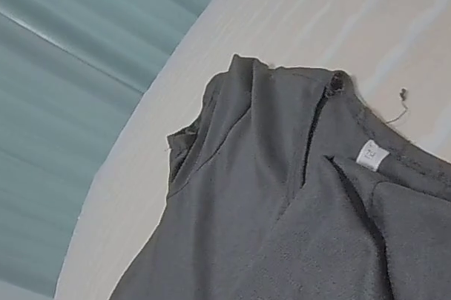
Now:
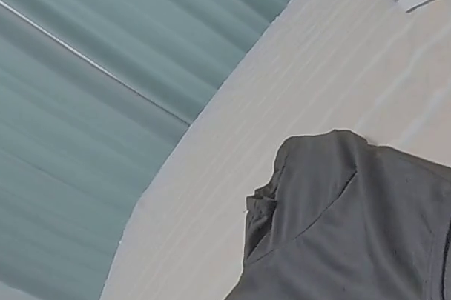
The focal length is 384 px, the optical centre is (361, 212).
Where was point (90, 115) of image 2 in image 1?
[44, 90]
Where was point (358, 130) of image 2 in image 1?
[279, 67]
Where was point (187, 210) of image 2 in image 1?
[133, 174]
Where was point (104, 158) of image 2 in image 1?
[62, 133]
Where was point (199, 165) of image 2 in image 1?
[146, 129]
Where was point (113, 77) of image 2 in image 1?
[65, 49]
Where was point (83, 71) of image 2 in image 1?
[35, 45]
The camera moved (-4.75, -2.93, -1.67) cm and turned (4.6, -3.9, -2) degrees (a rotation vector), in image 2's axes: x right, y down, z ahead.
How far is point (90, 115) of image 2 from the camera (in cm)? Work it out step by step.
Match in image 1: (44, 90)
Lens distortion: too large to triangulate
Depth by eye ≈ 152.1 cm
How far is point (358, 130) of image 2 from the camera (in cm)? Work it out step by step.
Match in image 1: (279, 67)
Lens distortion: too large to triangulate
Depth by eye ≈ 38.3 cm
